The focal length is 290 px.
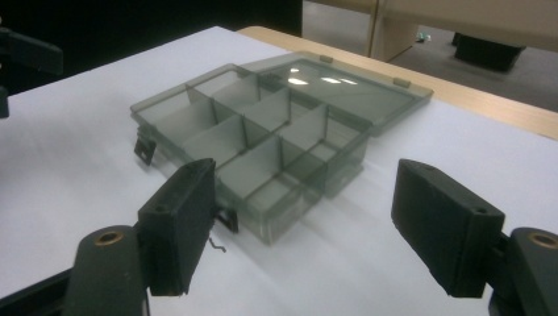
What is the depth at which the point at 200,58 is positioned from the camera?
46.0cm

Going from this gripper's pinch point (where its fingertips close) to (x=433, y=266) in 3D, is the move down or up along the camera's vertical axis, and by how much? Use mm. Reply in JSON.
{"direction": "down", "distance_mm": 24}

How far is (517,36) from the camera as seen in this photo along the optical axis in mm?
1208

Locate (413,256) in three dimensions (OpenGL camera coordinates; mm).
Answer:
(94, -68, -199)

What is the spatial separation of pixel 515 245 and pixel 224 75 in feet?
1.045

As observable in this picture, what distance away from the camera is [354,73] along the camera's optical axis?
38.3cm

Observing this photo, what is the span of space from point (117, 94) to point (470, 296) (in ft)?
1.404

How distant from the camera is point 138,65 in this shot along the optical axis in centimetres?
44.9

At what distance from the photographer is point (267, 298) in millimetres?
183

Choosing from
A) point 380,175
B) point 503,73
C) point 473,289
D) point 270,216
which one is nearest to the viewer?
point 473,289

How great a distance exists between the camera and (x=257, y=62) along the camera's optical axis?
0.437 m

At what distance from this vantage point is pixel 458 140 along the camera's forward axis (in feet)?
0.931

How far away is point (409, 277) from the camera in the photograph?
0.188 meters

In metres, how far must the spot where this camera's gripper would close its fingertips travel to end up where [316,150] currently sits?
0.162

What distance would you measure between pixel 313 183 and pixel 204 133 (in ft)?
0.333

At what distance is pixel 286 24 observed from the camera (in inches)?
52.91

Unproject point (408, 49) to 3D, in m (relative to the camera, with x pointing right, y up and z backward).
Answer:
(0.898, 0.750, -1.970)

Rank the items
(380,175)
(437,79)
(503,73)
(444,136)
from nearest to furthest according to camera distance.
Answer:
(380,175), (444,136), (437,79), (503,73)

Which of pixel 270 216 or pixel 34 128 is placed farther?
pixel 34 128

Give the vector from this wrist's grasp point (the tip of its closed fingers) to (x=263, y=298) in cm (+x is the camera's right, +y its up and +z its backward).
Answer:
(-1.8, -8.3, -7.1)

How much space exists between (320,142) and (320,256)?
0.112 metres

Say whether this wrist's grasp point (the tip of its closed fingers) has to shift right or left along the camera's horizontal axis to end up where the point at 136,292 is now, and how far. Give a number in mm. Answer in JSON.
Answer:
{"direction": "left", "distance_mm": 34}

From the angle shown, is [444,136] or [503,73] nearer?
[444,136]

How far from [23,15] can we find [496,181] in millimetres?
917

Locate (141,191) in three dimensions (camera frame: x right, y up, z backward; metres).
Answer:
(-0.123, -0.030, -0.255)

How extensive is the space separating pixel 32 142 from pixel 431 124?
1.428ft
